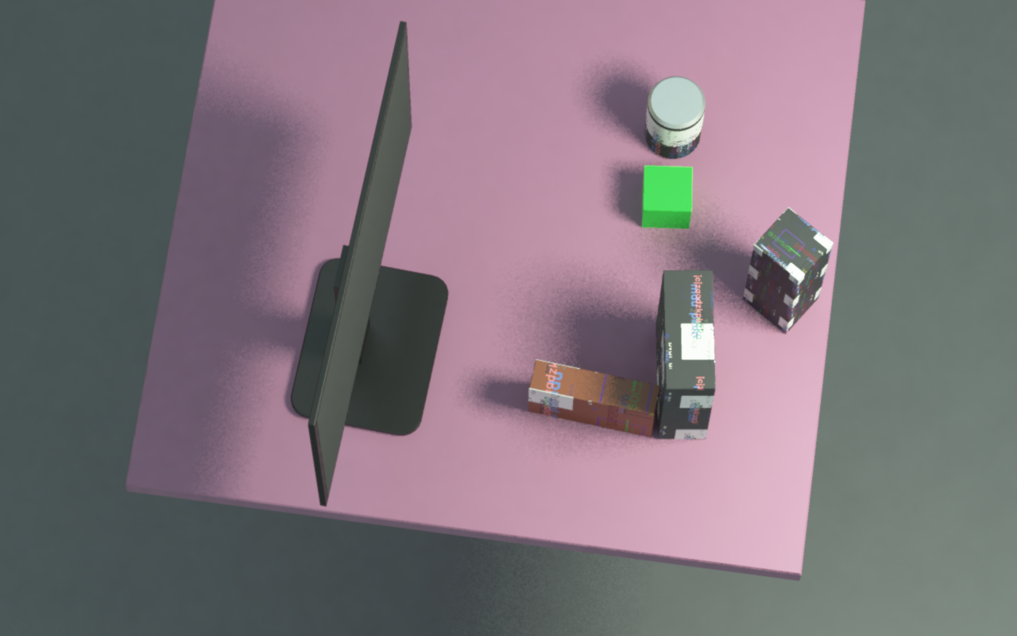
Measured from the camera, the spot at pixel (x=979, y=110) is 5.44 metres away.
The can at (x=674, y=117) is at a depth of 4.44 metres.
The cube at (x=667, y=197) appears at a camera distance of 4.46 metres.
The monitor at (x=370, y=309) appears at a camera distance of 4.32 metres.
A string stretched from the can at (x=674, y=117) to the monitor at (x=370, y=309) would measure 0.47 metres.
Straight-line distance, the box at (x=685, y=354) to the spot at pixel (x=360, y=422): 0.45 metres.
